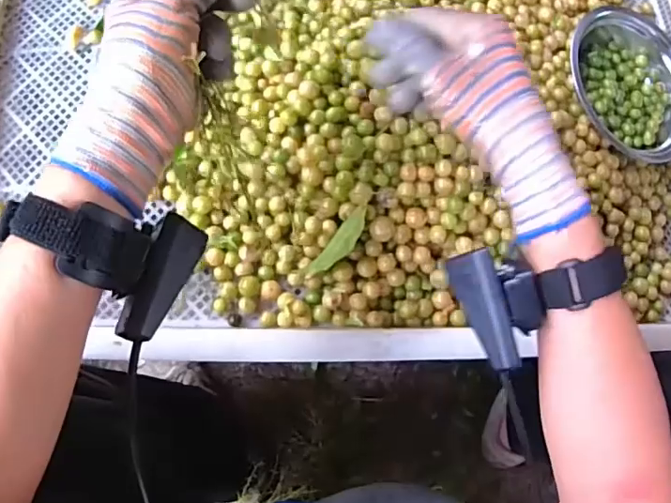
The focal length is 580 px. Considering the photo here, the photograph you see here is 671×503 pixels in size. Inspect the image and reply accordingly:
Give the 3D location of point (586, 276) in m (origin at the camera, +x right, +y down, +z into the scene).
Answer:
(0.139, 0.012, 0.300)

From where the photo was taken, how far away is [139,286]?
0.943 ft

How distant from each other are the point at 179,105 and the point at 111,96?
38mm

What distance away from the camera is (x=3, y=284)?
226 millimetres

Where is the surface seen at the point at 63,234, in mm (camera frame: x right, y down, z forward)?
(-121, -9, 238)

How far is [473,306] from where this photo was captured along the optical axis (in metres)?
0.313

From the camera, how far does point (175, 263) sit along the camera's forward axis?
298 millimetres

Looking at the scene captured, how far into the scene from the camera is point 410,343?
1.477 ft

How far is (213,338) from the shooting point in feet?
1.408

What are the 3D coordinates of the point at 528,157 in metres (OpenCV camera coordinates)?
(0.105, -0.051, 0.299)

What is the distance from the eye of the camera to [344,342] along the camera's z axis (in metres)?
0.440

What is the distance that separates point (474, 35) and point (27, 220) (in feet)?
0.837

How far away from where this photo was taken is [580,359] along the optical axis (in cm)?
30.5

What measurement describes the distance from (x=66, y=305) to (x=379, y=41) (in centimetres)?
23.1

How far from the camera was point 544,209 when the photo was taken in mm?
303
